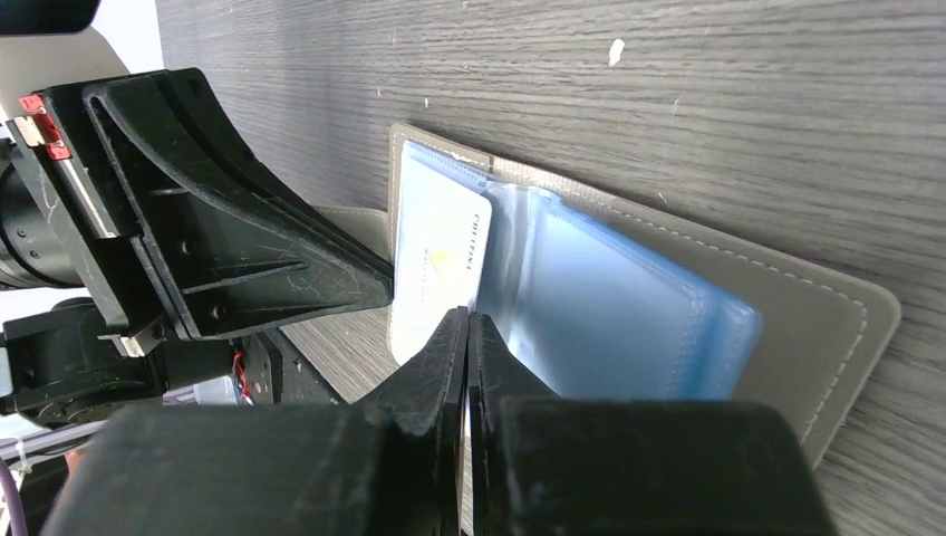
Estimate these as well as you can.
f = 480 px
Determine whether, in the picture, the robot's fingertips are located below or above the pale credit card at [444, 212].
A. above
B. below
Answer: B. below
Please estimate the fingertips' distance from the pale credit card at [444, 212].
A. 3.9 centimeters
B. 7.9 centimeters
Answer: A. 3.9 centimeters
